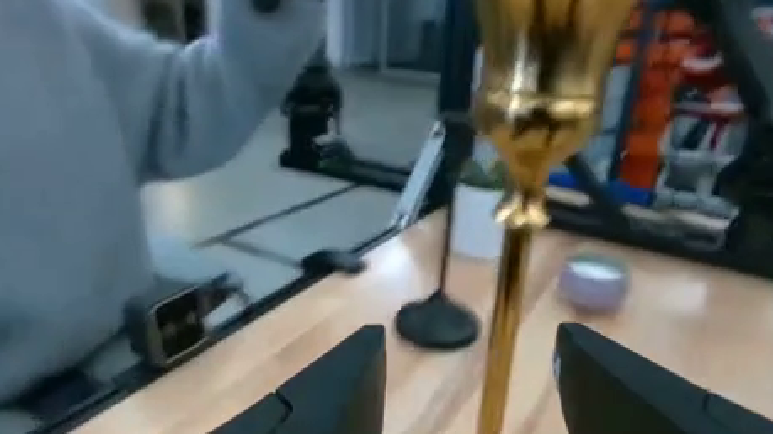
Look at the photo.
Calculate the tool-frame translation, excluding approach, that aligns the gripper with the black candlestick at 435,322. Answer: 3 millimeters right; 147 millimeters down
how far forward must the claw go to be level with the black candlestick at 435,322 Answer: 290 millimeters
